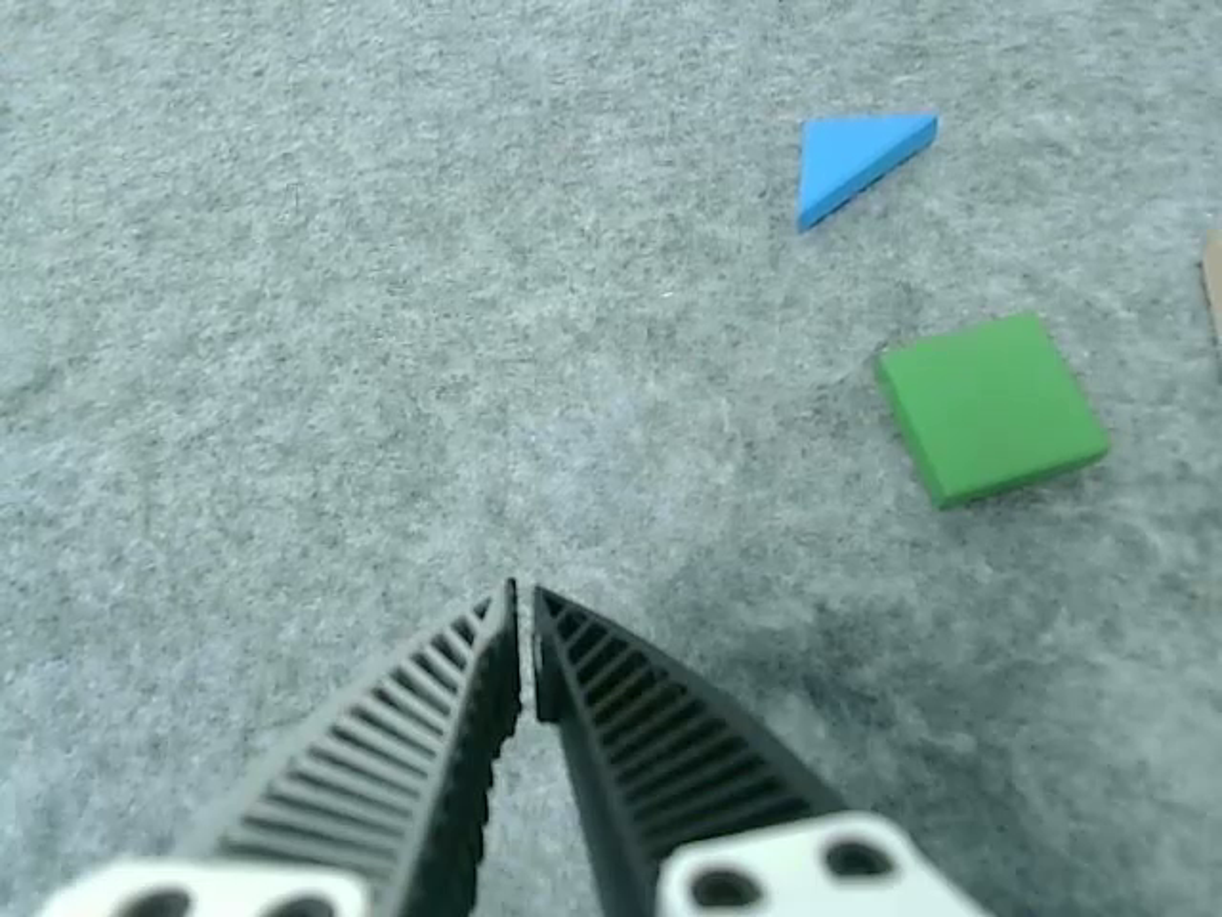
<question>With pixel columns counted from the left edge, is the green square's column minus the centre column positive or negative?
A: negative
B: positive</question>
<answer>B: positive</answer>
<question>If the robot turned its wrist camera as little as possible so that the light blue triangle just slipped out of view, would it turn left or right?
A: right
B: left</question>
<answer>B: left</answer>
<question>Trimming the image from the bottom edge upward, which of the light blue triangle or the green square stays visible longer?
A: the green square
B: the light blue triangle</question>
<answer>B: the light blue triangle</answer>
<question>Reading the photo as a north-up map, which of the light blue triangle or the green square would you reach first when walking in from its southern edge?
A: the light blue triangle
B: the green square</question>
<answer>B: the green square</answer>
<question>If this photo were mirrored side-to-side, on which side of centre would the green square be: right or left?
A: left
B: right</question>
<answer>A: left</answer>
